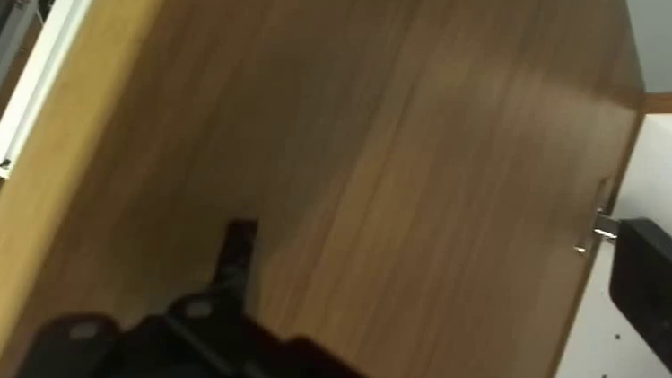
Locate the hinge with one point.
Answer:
(606, 225)

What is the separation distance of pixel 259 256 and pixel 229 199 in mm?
19

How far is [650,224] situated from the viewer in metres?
0.15

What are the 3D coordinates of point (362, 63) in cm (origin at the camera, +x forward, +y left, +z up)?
(18.1, -0.7, 3.5)

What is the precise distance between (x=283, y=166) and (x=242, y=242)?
0.100 feet

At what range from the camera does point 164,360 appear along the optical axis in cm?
11.2

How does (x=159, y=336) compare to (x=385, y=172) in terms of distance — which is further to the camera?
(x=385, y=172)

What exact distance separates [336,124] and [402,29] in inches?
1.52

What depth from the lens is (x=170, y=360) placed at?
11.1 centimetres

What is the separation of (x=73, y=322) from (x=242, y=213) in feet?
0.18

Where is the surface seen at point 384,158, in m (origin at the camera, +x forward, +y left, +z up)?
(0.204, -0.015, 0.010)

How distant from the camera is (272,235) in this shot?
0.17m

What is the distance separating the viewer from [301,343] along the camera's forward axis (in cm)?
10.0

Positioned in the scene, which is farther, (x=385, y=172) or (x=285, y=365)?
(x=385, y=172)

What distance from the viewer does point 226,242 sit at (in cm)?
14.1

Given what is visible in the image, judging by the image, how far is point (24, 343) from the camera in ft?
0.38

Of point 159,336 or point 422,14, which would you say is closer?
point 159,336

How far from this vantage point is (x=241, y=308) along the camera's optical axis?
0.388ft
